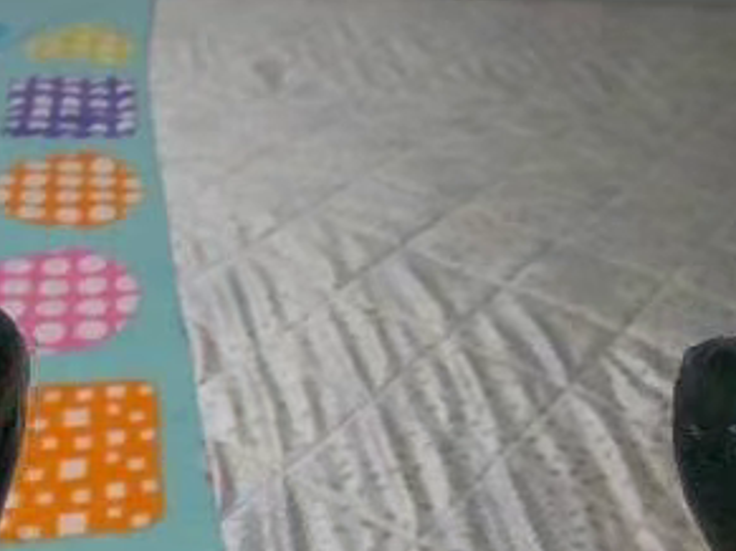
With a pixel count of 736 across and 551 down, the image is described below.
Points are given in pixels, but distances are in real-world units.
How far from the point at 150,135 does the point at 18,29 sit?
289 millimetres

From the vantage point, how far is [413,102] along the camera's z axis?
3.624 ft

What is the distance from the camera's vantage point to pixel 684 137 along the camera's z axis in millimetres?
1106

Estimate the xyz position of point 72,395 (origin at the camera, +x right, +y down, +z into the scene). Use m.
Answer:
(-0.191, 0.078, 0.653)

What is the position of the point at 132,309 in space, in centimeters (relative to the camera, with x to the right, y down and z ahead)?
(-17.1, 2.5, 73.7)

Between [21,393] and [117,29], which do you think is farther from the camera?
[117,29]

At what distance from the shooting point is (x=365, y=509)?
0.597 meters

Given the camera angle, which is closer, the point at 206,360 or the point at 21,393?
the point at 21,393

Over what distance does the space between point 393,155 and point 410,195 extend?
8.0 cm

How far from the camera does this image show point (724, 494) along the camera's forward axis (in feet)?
0.311

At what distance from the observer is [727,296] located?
0.840 metres

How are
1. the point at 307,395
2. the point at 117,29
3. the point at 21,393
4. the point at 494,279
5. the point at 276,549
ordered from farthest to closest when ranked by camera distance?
the point at 117,29
the point at 494,279
the point at 307,395
the point at 276,549
the point at 21,393

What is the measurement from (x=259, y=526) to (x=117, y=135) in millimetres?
499

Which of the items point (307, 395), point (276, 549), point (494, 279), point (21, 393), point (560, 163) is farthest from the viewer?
point (560, 163)

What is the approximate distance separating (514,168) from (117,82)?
0.414 meters

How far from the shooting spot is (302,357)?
0.711m

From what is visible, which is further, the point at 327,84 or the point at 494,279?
the point at 327,84

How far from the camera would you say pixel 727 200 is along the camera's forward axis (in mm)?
988

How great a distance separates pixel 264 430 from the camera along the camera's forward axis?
644 millimetres

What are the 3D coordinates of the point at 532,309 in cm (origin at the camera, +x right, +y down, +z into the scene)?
(12.3, 2.6, 79.2)

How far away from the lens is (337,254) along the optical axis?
32.64 inches

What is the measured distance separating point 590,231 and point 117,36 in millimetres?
580

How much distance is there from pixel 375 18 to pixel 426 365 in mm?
709
